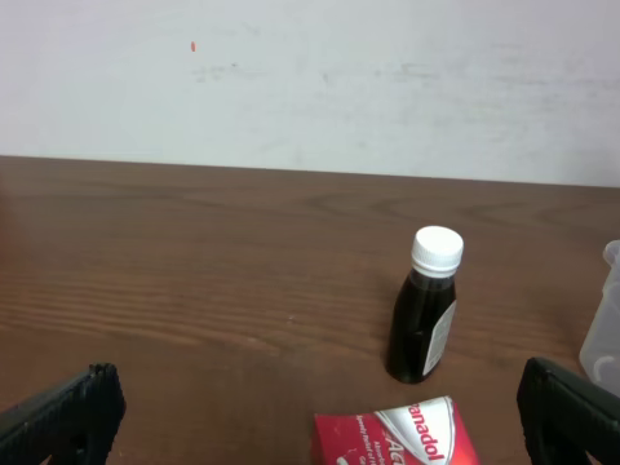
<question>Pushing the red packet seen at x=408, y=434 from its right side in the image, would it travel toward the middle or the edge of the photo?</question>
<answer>The middle.</answer>
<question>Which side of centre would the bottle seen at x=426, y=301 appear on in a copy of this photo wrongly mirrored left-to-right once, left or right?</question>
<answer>Left.</answer>
